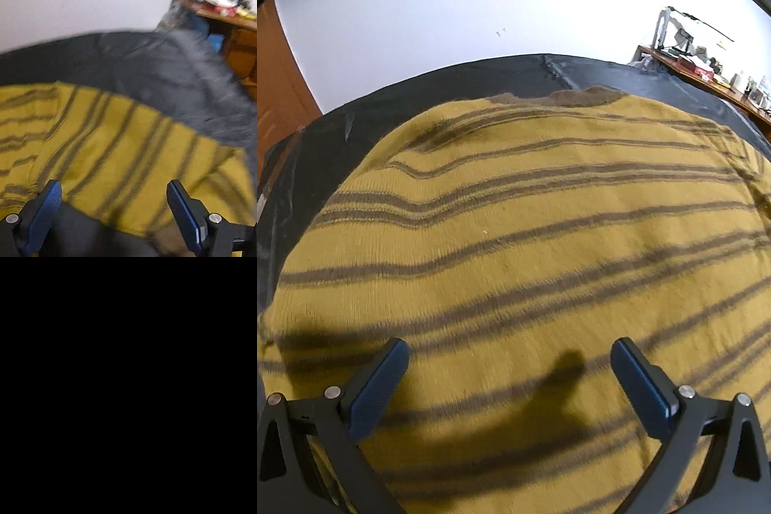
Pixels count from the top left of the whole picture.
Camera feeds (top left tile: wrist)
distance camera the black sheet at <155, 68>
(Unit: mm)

~338 mm

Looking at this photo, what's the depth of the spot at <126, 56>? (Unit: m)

~0.362 m

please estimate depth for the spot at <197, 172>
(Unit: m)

~0.213 m

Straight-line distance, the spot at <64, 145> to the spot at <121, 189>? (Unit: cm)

~9.6 cm

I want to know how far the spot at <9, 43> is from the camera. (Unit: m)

~1.189 m

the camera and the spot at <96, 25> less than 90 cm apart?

no

